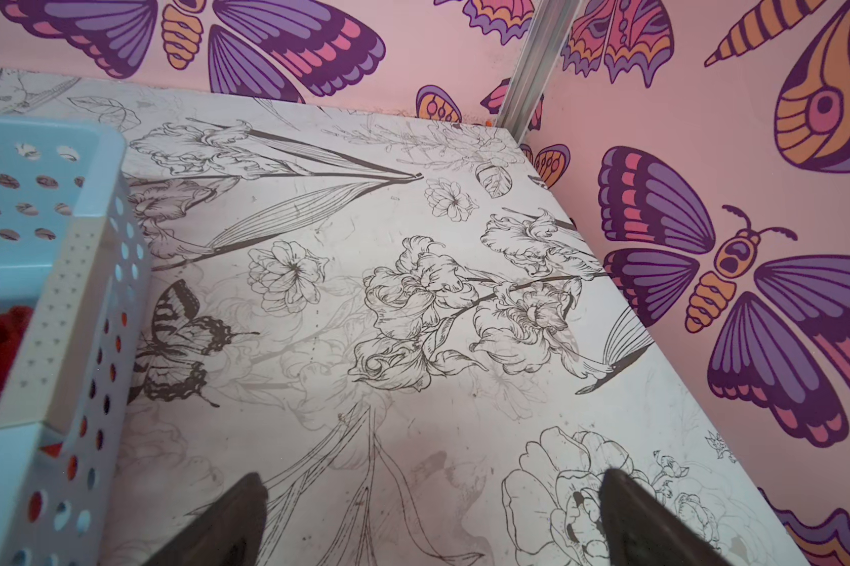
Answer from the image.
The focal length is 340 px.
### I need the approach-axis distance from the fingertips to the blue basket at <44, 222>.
0.120m.

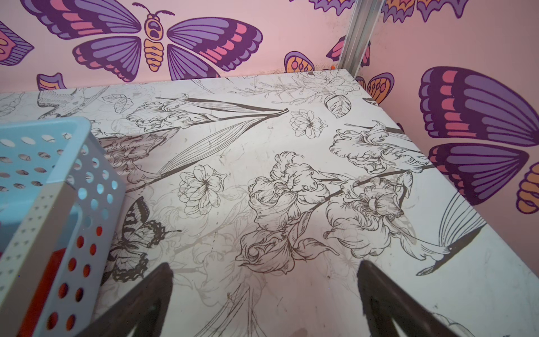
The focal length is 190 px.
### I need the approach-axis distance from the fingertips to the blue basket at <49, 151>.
0.090m.

